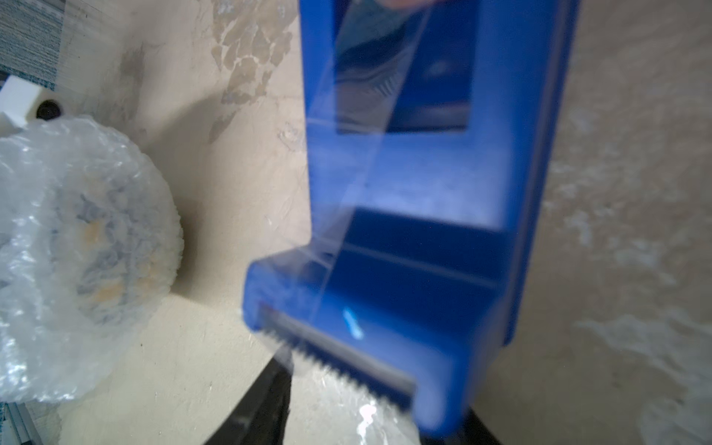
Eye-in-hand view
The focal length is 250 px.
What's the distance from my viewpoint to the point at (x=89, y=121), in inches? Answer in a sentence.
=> Looking through the camera, the point at (x=89, y=121) is about 4.4 inches away.
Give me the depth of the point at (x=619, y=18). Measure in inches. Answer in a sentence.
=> The distance from the camera to the point at (x=619, y=18) is 3.0 inches.
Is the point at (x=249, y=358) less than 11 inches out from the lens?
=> Yes
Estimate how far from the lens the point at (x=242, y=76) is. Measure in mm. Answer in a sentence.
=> The distance from the camera to the point at (x=242, y=76) is 172 millimeters.
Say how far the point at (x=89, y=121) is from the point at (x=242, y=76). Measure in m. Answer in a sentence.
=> Measured point to point, the point at (x=89, y=121) and the point at (x=242, y=76) are 0.090 meters apart.
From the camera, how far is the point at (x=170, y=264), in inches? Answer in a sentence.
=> The range from the camera to the point at (x=170, y=264) is 6.1 inches.
